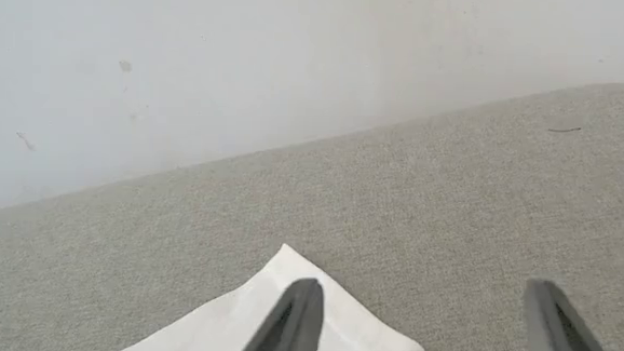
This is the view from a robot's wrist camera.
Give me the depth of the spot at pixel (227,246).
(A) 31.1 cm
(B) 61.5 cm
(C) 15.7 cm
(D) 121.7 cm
(A) 31.1 cm

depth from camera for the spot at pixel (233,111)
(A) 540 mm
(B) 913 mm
(A) 540 mm

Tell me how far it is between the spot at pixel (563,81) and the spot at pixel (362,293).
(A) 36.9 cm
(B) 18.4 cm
(A) 36.9 cm

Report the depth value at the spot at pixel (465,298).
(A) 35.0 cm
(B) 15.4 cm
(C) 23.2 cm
(C) 23.2 cm

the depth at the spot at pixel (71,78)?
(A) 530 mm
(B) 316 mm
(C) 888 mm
(A) 530 mm

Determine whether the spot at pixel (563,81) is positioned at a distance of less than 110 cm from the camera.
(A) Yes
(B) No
(A) Yes

